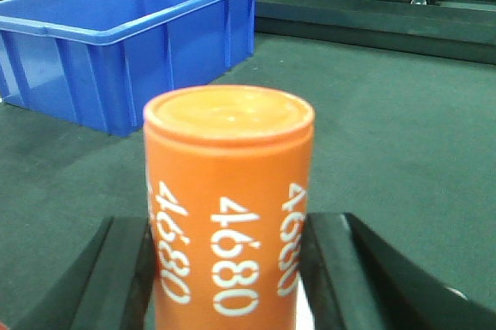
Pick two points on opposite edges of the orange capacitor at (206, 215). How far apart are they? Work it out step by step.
True size ≈ 3.8 cm
Edge pixels: (149, 215), (304, 215)
Size in the image = 304 − 149 = 155 px
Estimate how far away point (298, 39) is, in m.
1.038
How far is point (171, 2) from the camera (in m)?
1.022
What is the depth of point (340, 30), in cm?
98.2
